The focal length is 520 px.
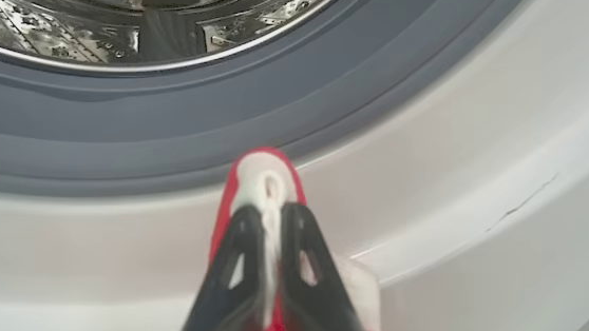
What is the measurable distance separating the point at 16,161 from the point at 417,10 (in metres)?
0.148

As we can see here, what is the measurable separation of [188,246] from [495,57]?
141mm

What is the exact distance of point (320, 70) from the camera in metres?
0.190

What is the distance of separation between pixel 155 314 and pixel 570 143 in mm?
186

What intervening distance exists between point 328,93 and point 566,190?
10.9 cm

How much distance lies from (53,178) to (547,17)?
0.603 ft

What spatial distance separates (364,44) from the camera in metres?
0.185

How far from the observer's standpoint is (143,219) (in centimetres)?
20.3

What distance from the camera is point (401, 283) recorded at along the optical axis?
0.233 metres

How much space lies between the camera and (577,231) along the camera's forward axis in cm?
23.7

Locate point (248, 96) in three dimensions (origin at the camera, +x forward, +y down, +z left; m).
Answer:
(0.193, -0.026, 0.017)

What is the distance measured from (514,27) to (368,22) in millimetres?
50

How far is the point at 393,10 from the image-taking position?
18.4 cm

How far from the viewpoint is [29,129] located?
174 millimetres

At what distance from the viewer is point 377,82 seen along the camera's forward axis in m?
0.181

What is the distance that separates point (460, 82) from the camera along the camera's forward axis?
19.2 cm

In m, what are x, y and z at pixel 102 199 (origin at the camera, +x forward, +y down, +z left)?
(0.193, 0.013, 0.072)

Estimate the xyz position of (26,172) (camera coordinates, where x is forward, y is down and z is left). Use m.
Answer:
(0.179, 0.003, 0.095)
